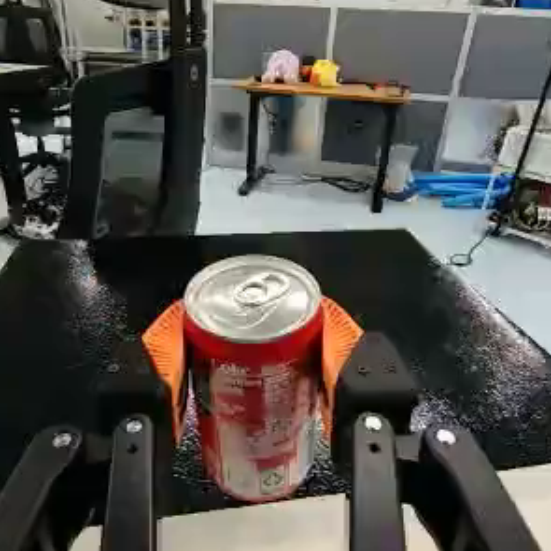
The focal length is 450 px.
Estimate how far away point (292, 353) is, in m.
0.163
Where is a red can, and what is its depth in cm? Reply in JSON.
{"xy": [254, 307], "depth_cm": 17.0}
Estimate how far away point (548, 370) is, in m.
0.340
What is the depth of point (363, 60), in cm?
297.3
